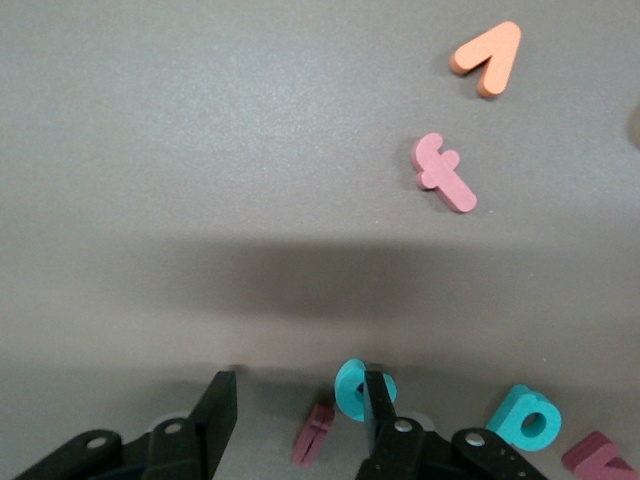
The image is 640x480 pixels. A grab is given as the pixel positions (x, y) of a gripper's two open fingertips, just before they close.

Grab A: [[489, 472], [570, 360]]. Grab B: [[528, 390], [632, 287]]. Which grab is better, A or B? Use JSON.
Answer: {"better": "A", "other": "finger_hits_object"}

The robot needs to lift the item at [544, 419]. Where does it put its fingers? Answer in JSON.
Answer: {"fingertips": [[479, 467], [573, 364]]}

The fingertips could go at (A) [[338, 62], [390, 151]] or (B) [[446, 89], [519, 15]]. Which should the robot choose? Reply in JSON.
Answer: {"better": "B", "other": "misses"}

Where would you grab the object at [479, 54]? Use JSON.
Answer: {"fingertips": [[440, 23], [531, 89]]}

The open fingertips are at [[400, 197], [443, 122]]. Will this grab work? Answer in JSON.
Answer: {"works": true}

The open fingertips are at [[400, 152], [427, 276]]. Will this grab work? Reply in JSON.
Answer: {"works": false, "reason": "slips"}

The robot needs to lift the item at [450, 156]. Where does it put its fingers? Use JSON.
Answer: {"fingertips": [[391, 193], [485, 162]]}

